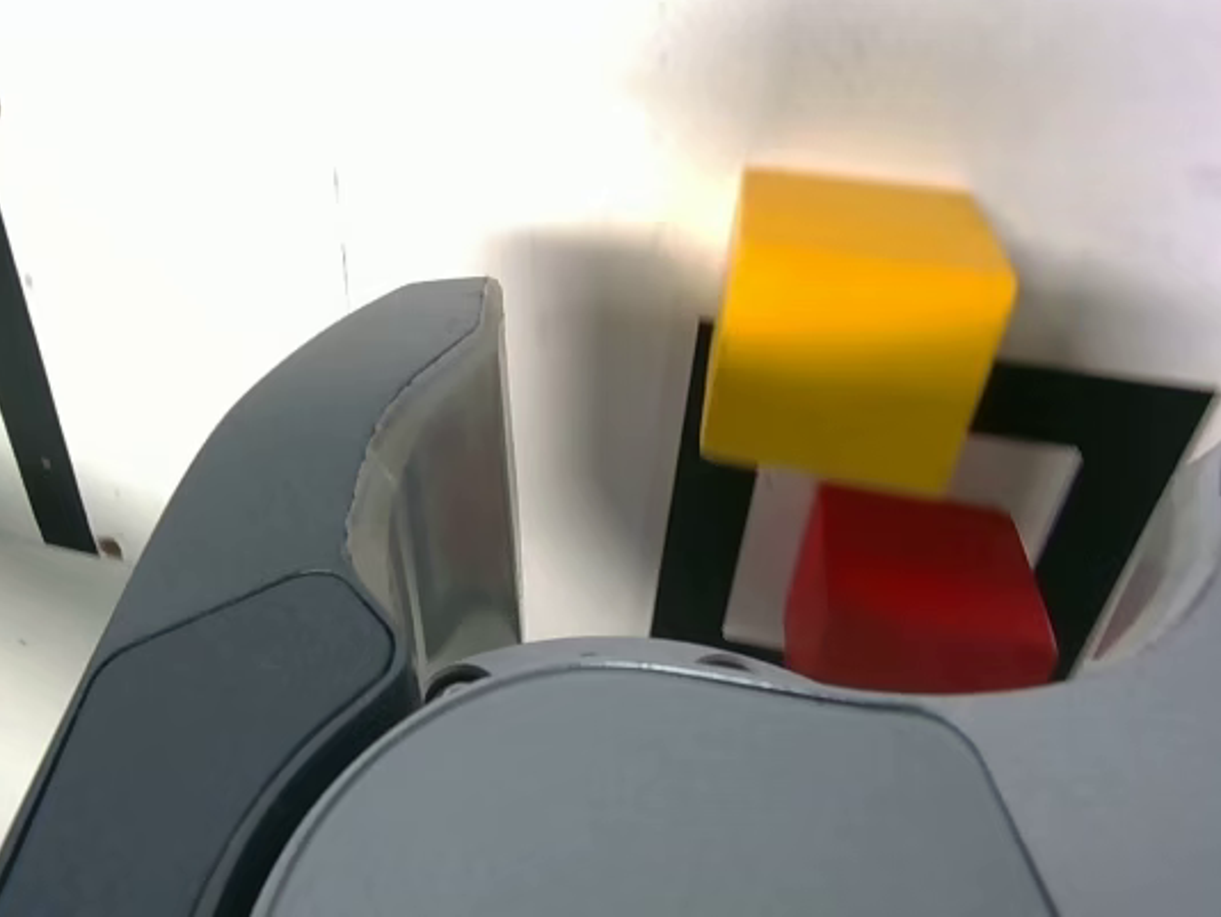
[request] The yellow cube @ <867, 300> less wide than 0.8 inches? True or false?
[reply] False.
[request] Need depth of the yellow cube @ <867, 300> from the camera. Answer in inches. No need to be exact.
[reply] 5 inches.
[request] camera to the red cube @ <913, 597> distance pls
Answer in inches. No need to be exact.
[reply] 7 inches.
